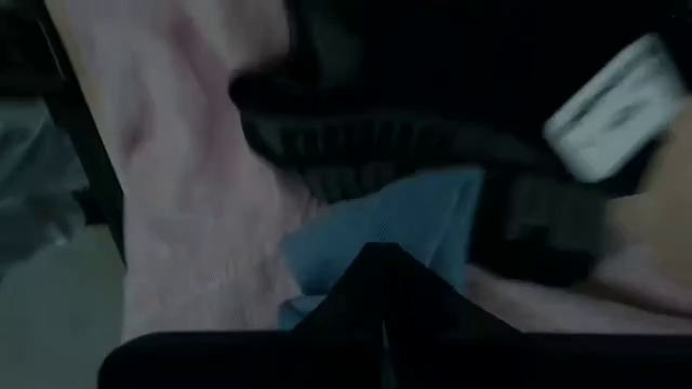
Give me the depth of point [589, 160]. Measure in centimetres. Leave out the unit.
13.8
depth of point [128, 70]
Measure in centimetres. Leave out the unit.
19.3
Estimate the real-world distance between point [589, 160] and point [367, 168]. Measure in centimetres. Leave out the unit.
9.0
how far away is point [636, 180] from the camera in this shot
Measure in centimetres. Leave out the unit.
15.5
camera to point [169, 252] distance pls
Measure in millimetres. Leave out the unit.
182
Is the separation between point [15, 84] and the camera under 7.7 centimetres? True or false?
false
